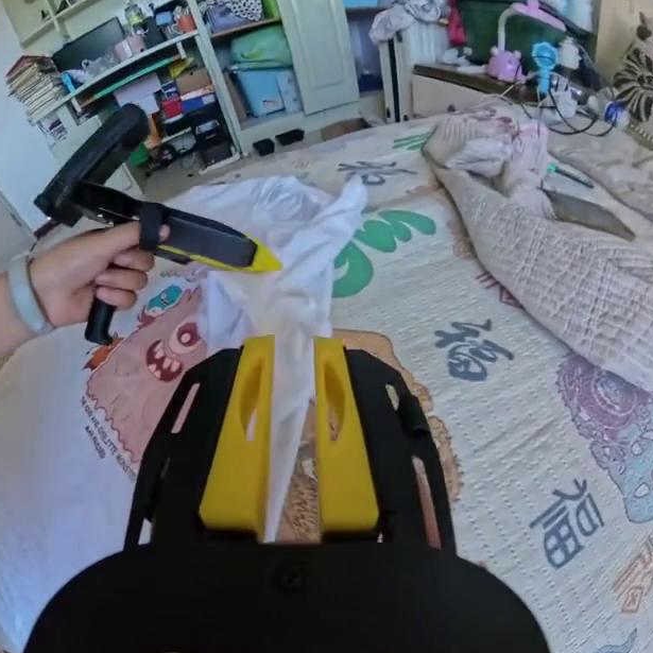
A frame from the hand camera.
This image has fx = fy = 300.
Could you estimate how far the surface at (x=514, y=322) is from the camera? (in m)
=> 0.213m or so.
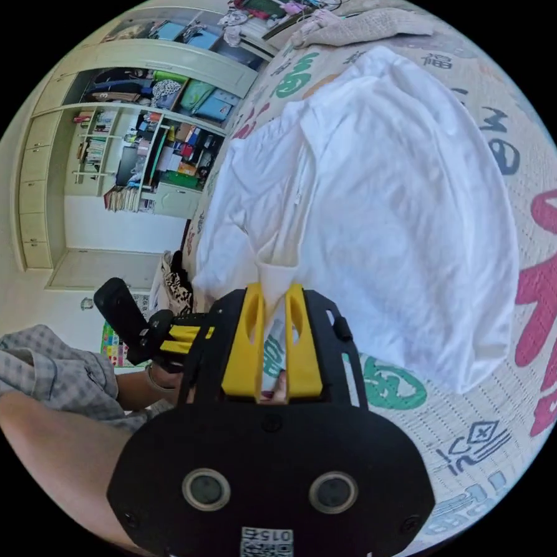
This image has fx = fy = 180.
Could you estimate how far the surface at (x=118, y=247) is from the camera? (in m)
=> 1.831m or so.
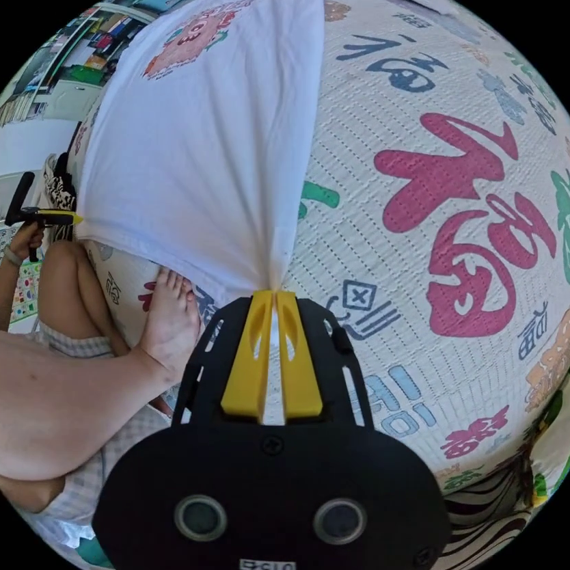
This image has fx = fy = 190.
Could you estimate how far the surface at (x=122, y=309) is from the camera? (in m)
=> 0.286m or so.
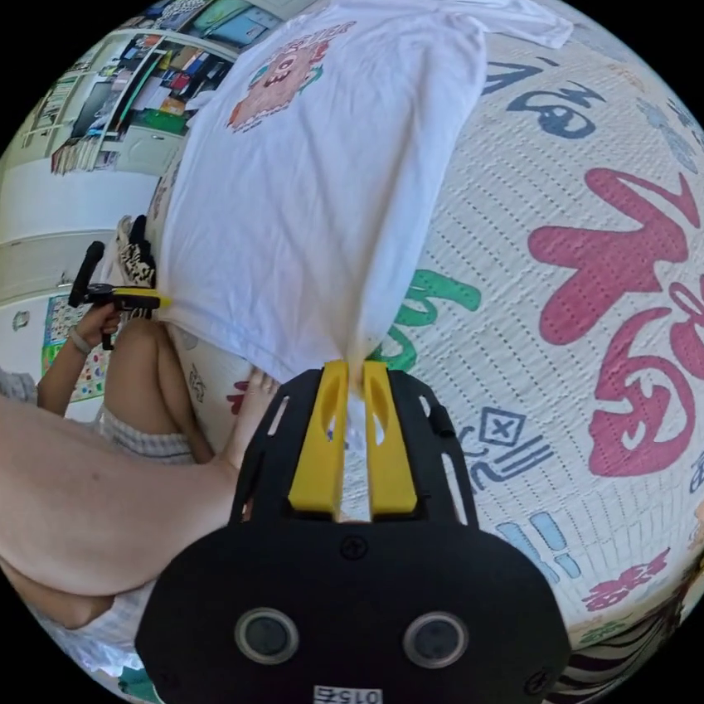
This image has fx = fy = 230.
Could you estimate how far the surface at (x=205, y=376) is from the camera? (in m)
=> 0.312m or so.
